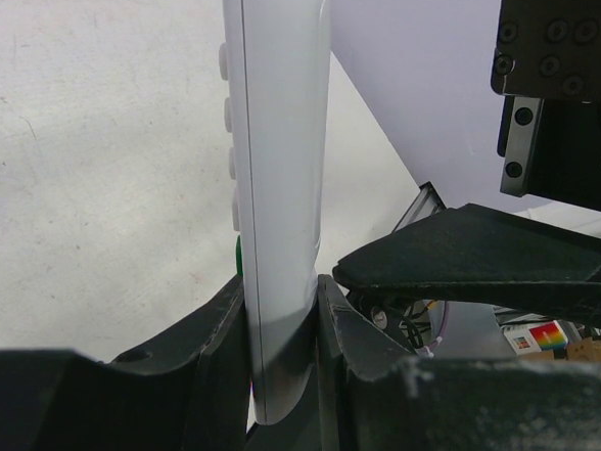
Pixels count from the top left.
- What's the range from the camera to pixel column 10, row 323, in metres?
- Around 0.241 m.
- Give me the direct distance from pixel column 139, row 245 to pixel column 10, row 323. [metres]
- Around 0.103 m.
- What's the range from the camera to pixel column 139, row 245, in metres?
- 0.321 m.
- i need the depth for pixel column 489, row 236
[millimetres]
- Roughly 126 mm from the viewpoint.
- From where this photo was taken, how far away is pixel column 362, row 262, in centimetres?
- Close to 11.9 cm.
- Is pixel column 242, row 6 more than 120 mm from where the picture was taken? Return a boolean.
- false
